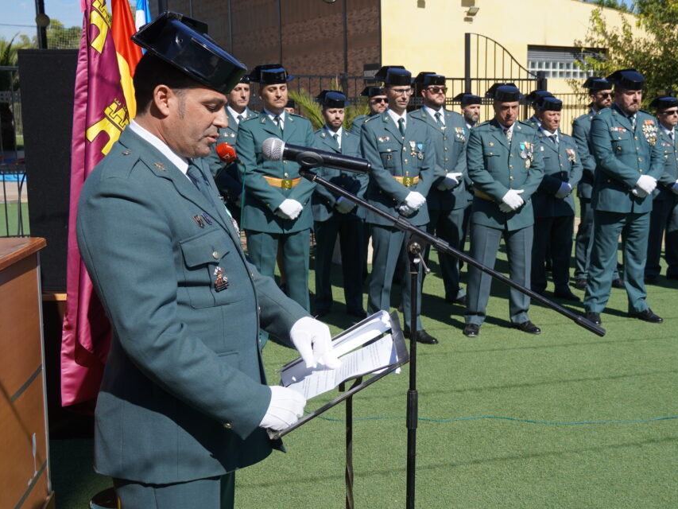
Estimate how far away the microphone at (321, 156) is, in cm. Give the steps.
Edges: (261, 146), (370, 168)
Actual span across the view ~ 32.8 cm
Apparent span = sqrt((370 - 261)**2 + (168 - 146)**2) = 111 px
Focal length ~ 800 px
Depth = focal length * actual span / apparent span = 800 * 32.8 / 111 = 236.4 cm
